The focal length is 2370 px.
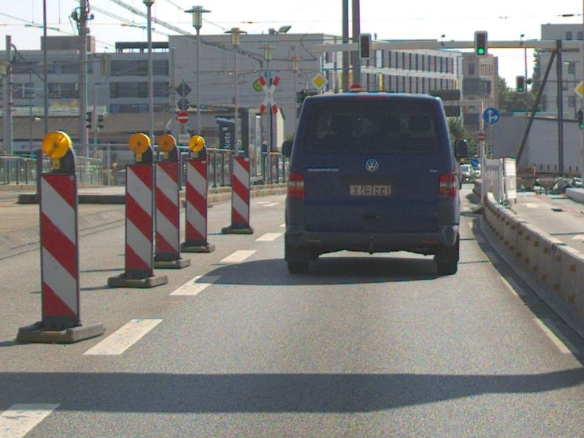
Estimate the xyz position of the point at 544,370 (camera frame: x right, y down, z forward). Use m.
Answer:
(1.60, 0.95, 15.00)

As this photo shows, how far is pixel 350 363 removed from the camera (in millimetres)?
15224

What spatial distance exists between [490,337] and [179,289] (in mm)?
5589

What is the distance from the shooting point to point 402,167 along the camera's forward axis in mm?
24358

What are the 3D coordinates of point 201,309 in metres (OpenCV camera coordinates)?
(-0.74, 0.74, 19.61)

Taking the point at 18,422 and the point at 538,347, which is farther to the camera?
the point at 538,347

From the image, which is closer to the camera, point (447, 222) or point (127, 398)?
point (127, 398)

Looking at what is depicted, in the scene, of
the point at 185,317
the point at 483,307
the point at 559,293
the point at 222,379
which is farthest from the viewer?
the point at 559,293

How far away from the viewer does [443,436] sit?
1169 cm

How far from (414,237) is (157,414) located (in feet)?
39.2

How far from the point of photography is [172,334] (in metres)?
17.3

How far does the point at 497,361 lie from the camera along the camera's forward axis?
50.9ft

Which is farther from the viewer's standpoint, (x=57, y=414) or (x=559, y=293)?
(x=559, y=293)

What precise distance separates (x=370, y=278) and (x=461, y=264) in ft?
5.53

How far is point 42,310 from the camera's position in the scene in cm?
1925

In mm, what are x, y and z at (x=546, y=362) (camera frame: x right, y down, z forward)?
(1656, 927, 15447)

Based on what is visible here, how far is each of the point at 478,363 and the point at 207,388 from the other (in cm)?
226

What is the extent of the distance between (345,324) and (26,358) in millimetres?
3467

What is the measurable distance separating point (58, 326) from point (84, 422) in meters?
4.86

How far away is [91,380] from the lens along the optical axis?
14.1 meters

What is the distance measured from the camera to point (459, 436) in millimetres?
11778

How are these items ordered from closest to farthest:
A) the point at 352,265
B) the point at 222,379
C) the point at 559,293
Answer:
the point at 222,379
the point at 559,293
the point at 352,265

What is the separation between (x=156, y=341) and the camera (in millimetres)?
16762
